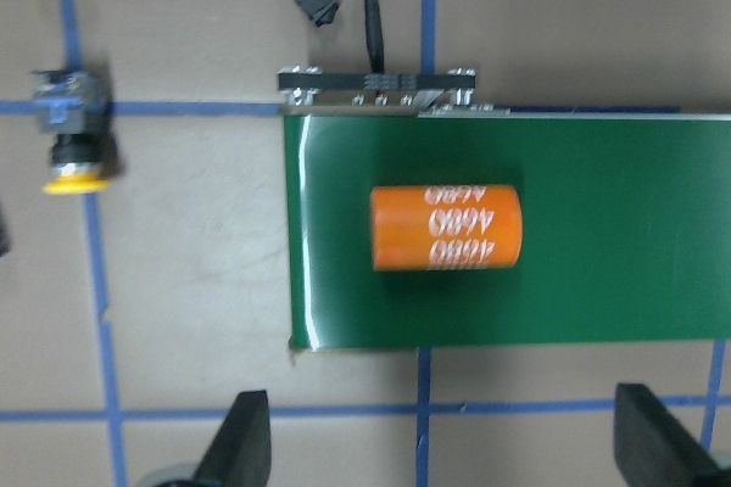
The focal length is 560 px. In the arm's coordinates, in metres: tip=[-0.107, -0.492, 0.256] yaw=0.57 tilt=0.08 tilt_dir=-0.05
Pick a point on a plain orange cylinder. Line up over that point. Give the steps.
Plain orange cylinder: at (436, 225)
Where the gripper would land: (399, 258)
Offset right in the picture ≈ 0.021 m
Offset up in the picture ≈ 0.018 m
Picture right, in the arm's axes = (cos(yaw), sin(yaw)) = (cos(0.57), sin(0.57)) = (0.842, 0.540)
Picture up, in the arm's axes = (-sin(yaw), cos(yaw)) = (-0.540, 0.842)
Move = offset right · picture right + offset up · picture up = 0.021 · (0.842, 0.540) + 0.018 · (-0.540, 0.842) = (0.008, 0.026) m
New position = tip + move = (-0.107, -0.492) + (0.008, 0.026) = (-0.099, -0.466) m
Length of the move = √(0.008² + 0.026²) = 0.027 m
Lined up to begin with (within 0.02 m)? 0.027 ≥ 0.02, so no
